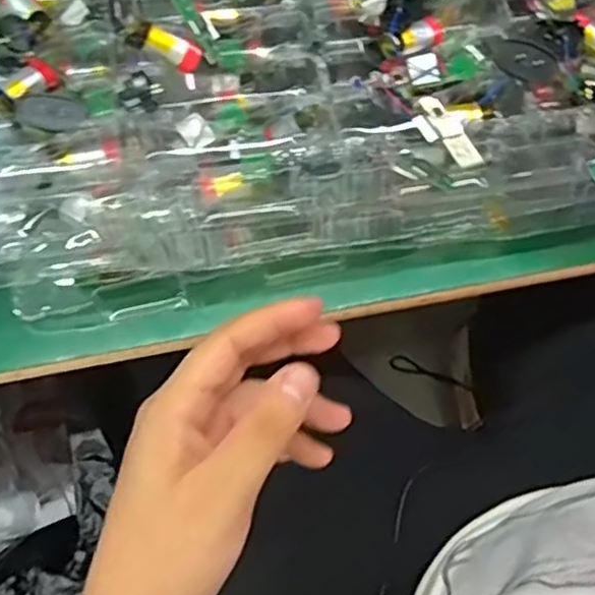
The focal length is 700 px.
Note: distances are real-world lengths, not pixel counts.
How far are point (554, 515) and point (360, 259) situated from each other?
0.193m

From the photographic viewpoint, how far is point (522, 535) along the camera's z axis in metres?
0.443

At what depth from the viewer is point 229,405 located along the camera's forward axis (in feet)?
1.134

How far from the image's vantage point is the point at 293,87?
37.9 centimetres

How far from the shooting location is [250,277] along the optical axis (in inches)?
17.27

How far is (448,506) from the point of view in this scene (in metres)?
0.561

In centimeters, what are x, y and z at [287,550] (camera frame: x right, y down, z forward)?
(-0.7, 17.7, 54.3)

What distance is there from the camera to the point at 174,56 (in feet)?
1.125

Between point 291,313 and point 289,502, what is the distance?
276mm

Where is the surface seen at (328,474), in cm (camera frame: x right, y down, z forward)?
(2.4, 13.0, 57.0)

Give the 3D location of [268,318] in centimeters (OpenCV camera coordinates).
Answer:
(-1.3, 0.7, 31.9)

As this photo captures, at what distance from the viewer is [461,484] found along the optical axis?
1.849ft

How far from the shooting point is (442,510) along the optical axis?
561 millimetres

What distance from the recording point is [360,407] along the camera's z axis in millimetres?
597
